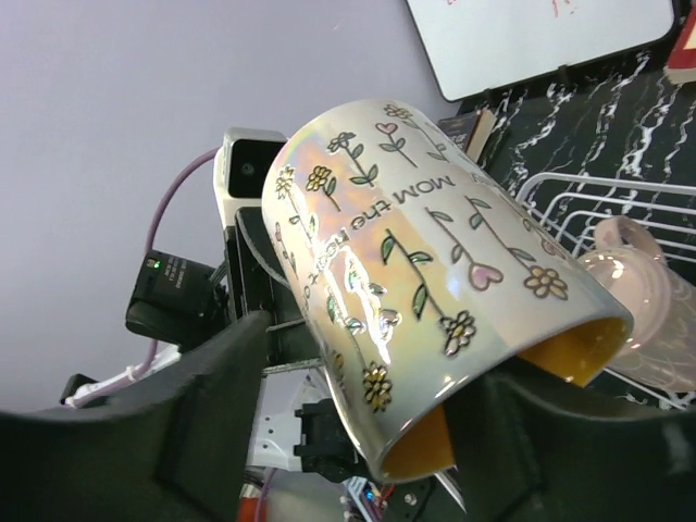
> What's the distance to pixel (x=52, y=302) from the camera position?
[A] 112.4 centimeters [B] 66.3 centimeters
B
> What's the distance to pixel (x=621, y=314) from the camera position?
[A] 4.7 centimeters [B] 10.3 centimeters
B
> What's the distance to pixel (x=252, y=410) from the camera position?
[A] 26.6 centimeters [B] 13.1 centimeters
B
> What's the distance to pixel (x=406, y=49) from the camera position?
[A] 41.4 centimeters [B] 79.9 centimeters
B
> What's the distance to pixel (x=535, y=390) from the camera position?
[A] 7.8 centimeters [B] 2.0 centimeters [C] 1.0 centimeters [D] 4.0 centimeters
A
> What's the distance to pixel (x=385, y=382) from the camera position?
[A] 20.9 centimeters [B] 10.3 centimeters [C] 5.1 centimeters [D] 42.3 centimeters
B
